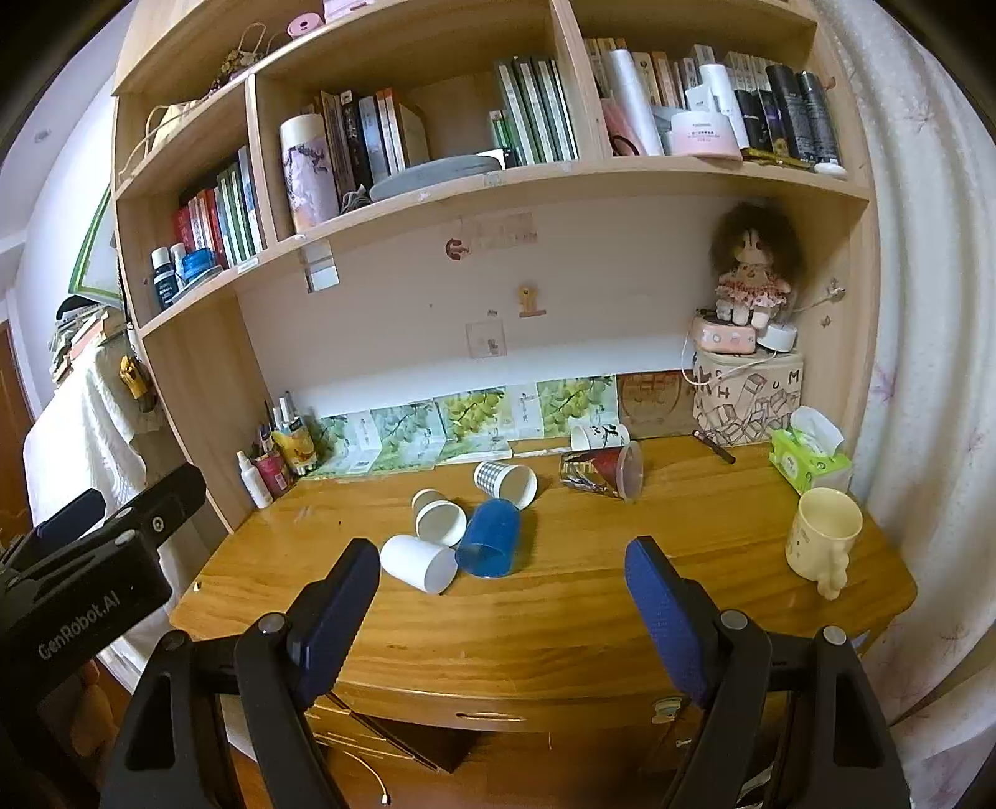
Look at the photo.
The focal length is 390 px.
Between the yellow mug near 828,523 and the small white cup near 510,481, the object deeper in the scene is the small white cup.
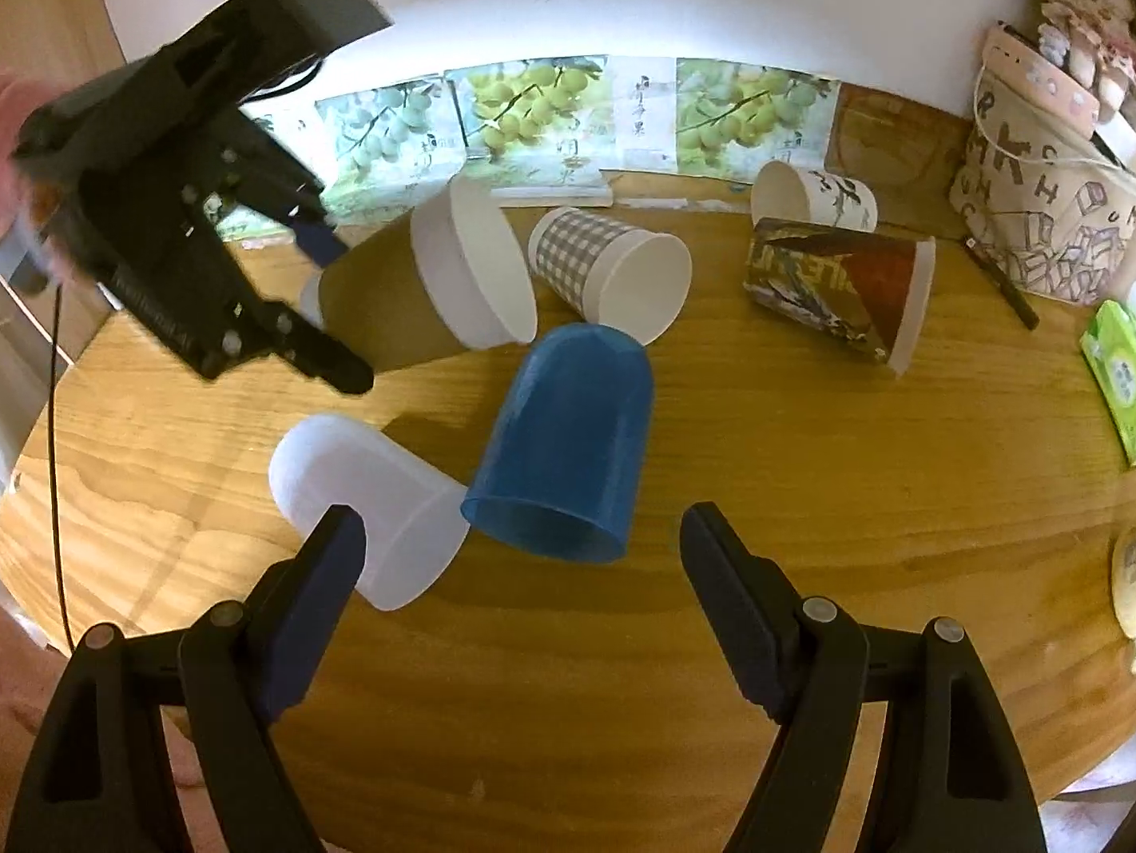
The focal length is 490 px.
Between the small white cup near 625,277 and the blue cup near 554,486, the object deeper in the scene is the small white cup.
